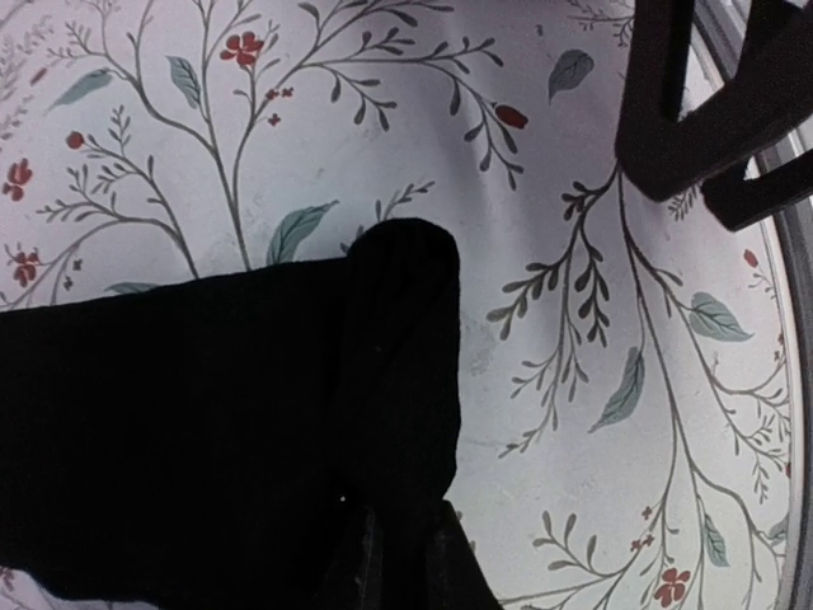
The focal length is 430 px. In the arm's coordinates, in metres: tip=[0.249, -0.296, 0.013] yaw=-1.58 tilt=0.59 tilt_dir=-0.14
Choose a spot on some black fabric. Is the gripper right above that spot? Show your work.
Black fabric: at (191, 426)
Going straight down, the gripper lands at: (404, 518)
Error right in the picture ≈ -0.050 m
Error up in the picture ≈ 0.022 m
Picture right, in the arm's axes = (cos(yaw), sin(yaw)) = (cos(-1.58), sin(-1.58)) = (-0.009, -1.000)
Picture up, in the arm's axes = (-sin(yaw), cos(yaw)) = (1.000, -0.009)
Move = error right × picture right + error up × picture up = -0.050 × (-0.009, -1.000) + 0.022 × (1.000, -0.009) = (0.022, 0.050) m
New position = tip + move = (0.249, -0.296) + (0.022, 0.050) = (0.271, -0.246) m
Length of the move = √(0.022² + 0.050²) = 0.055 m
Lined up (within 0.02 m)? 0.055 ≥ 0.02, so no
